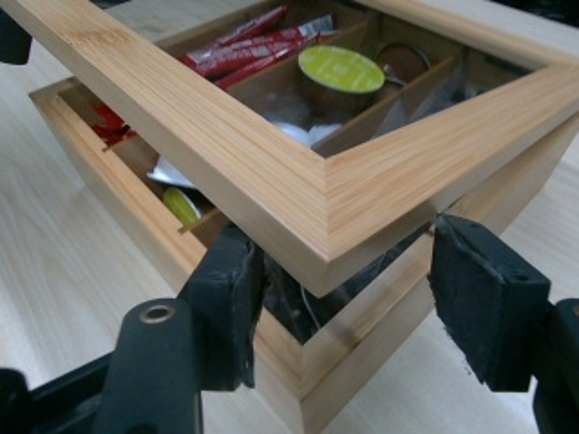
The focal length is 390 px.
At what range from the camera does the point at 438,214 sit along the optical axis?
3.55 inches

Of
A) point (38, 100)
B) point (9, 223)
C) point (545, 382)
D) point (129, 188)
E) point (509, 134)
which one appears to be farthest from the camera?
point (9, 223)

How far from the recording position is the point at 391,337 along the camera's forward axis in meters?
0.163

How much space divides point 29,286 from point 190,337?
0.220m

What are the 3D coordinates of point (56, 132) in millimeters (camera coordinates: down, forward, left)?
(-47, 225, 128)

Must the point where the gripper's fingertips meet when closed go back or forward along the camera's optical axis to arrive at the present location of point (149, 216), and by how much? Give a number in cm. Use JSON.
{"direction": "forward", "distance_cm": 5.5}

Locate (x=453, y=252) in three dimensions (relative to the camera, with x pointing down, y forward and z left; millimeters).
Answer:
(7, 80, -34)

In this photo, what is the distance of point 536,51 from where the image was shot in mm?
216

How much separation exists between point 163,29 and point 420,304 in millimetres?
412

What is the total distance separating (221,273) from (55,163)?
0.941 feet

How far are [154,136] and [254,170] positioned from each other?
0.121ft

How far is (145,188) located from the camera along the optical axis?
0.176 metres

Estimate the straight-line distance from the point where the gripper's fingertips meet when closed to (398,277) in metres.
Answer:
0.038

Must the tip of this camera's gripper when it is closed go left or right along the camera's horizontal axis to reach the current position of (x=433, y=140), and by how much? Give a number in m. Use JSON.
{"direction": "right", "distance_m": 0.025}

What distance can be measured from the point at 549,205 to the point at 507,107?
133 mm

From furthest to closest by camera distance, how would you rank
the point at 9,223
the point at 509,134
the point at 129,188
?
the point at 9,223
the point at 129,188
the point at 509,134

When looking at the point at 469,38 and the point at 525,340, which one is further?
the point at 469,38

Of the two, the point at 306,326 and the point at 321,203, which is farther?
the point at 306,326

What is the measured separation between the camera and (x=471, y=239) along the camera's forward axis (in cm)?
7.8

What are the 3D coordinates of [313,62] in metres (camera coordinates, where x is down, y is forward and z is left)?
(-0.091, 0.231, -0.015)

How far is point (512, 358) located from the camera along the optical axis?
6.8cm

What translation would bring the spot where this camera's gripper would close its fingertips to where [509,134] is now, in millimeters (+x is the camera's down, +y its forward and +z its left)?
(-34, 15, -58)

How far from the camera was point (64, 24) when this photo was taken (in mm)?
157

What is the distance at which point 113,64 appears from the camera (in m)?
0.131

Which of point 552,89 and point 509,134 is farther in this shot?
point 552,89

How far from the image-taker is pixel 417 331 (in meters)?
0.202

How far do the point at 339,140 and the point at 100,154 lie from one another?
116 millimetres
